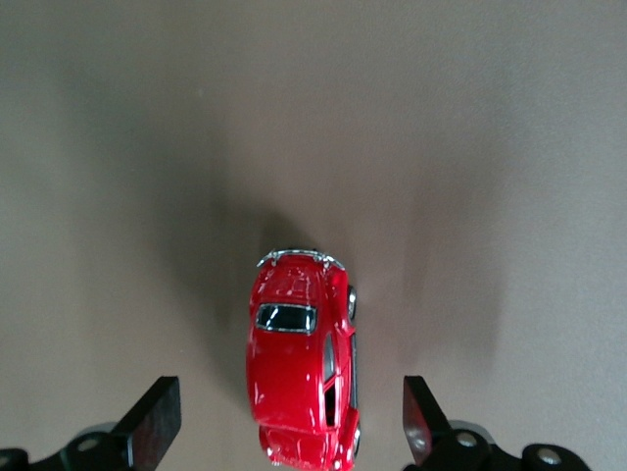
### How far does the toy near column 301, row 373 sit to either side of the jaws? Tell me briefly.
0.004 m right, roughly.

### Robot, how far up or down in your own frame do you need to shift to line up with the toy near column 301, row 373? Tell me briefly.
0.012 m up.

